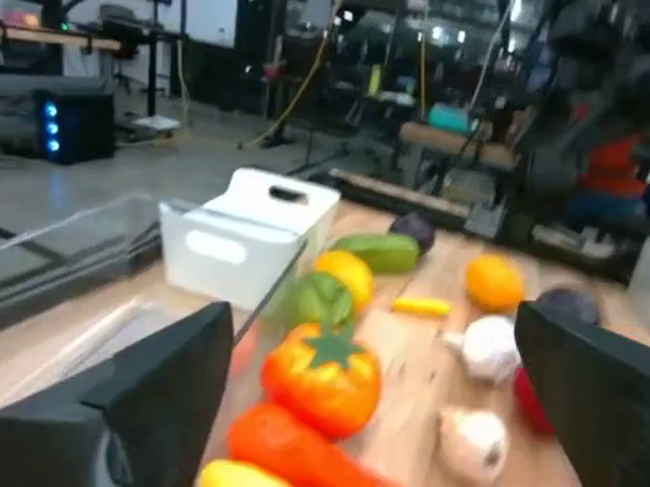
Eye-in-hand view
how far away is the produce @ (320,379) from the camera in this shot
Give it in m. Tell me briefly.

The depth at the produce @ (320,379) is 0.27 m.

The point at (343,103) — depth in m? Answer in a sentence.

Relative to the camera, the point at (343,103) sits at a depth of 4.18 m.

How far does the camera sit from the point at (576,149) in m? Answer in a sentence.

From where the picture was taken, the point at (576,149) is about 0.40 m away.

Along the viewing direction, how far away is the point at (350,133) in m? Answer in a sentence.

Relative to the camera, the point at (350,133) sits at a depth of 4.27 m.

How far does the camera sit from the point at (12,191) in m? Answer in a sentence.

The z-distance from the camera to the point at (12,191) is 2.76 m.

